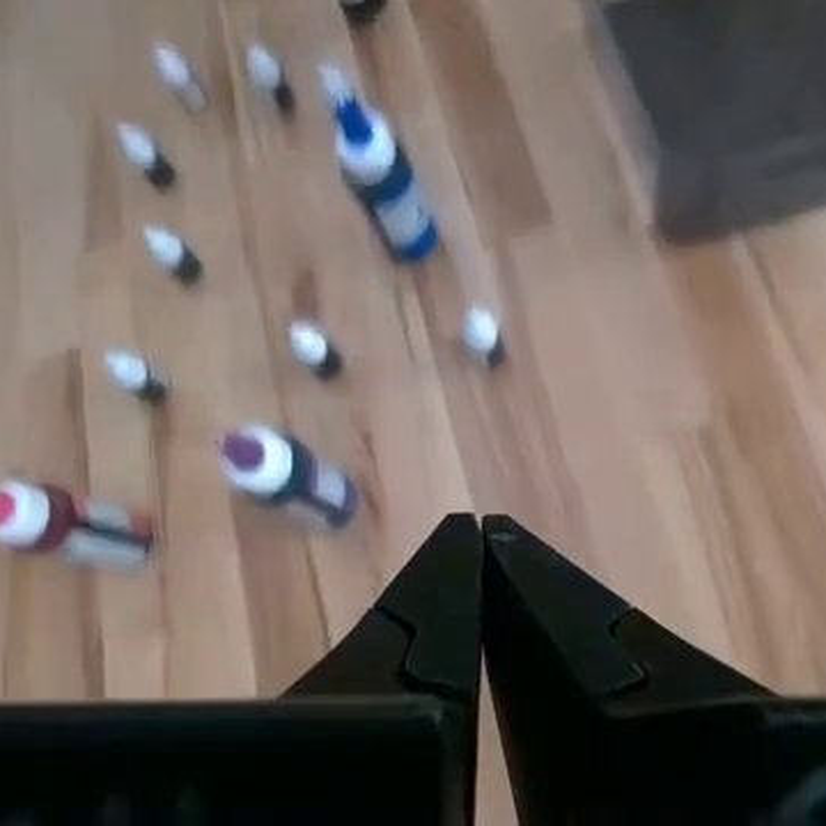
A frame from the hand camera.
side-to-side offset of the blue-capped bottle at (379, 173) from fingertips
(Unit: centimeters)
left by 2.8cm
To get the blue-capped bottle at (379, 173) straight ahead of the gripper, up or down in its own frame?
up
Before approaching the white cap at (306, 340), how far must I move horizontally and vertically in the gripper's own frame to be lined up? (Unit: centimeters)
left by 6.7cm, down by 4.4cm
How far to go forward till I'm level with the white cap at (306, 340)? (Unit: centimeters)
28.2cm
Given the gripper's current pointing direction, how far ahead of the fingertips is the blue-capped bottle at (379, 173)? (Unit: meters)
0.279m
